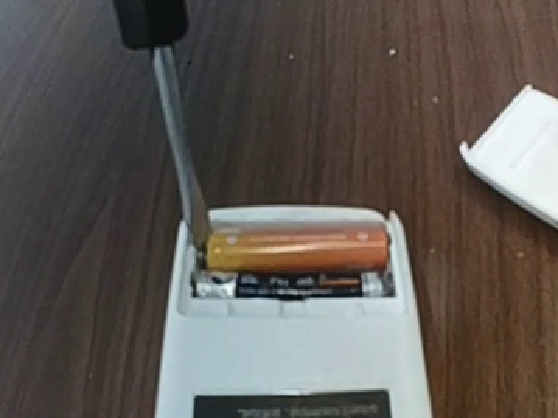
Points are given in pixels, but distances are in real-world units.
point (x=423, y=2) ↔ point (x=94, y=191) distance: 15.3 centimetres
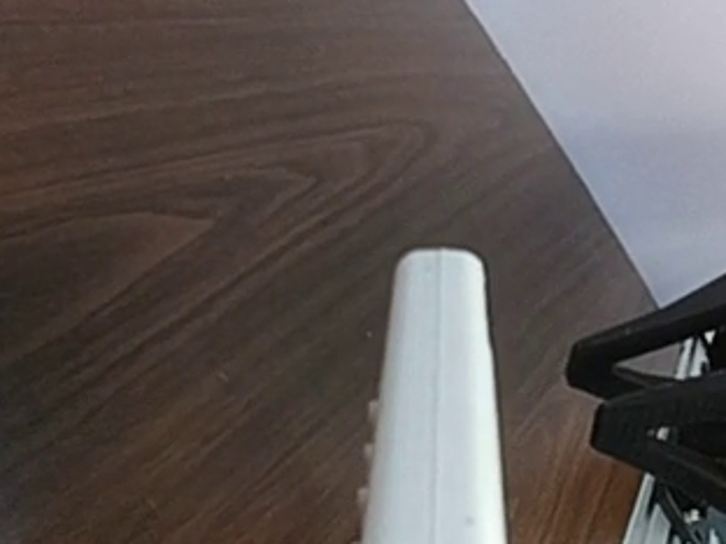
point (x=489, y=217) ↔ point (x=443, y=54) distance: 16.2 centimetres
